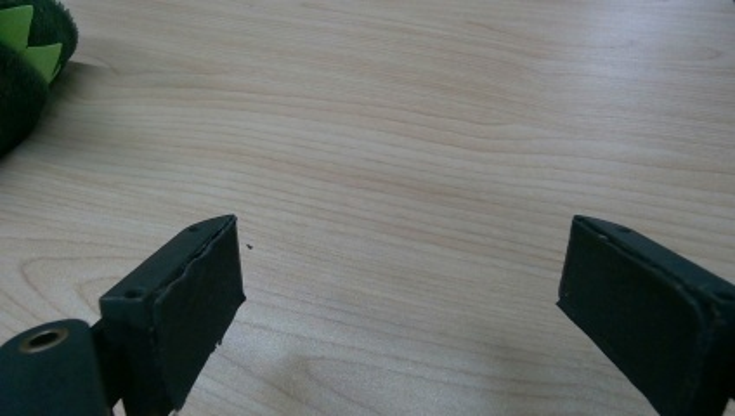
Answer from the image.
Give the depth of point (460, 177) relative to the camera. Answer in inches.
Point (460, 177) sits about 6.1 inches away.
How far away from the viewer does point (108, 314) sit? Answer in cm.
Looks like 5.7 centimeters.
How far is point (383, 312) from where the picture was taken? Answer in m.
Somewhere near 0.122 meters.
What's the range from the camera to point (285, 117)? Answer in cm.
Point (285, 117) sits about 18.4 centimeters away.
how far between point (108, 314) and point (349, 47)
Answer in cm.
Roughly 20.1 centimeters.
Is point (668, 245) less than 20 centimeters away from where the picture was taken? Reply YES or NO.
YES
